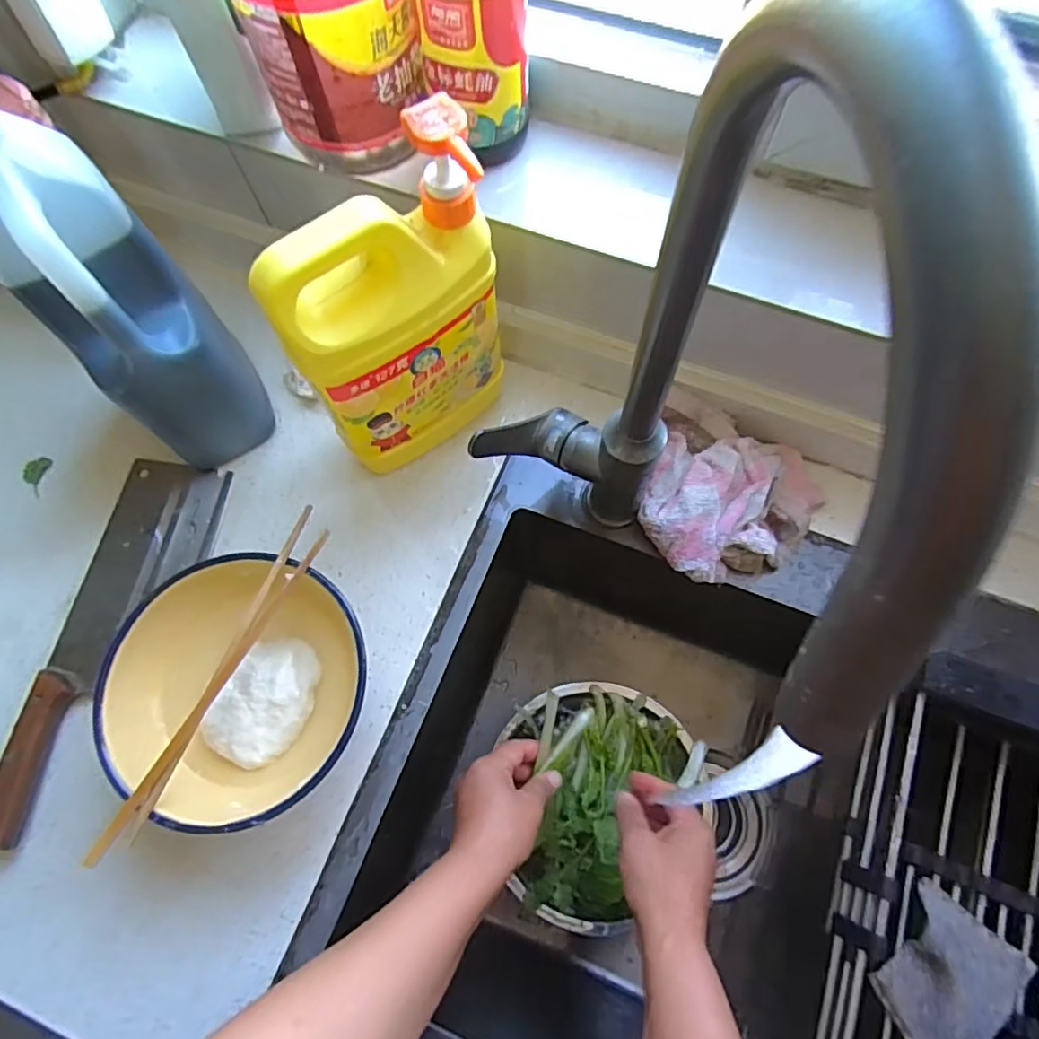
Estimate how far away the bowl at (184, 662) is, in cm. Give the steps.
Edges: (232, 553), (232, 832)
Real size ≈ 19.3 cm
Size in pixels = 832 − 553 = 279 px
Focal length ≈ 610 px
Depth = focal length × real size ÷ size in pixels = 610 × 19.3 ÷ 279 = 42.2 cm
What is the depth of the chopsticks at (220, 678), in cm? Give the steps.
Edges: (311, 508), (85, 867)
Real size ≈ 27.5 cm
Size in pixels = √((311 − 85)² + (867 − 508)²) = 424 px
Depth = focal length × real size ÷ size in pixels = 610 × 27.5 ÷ 424 = 39.6 cm
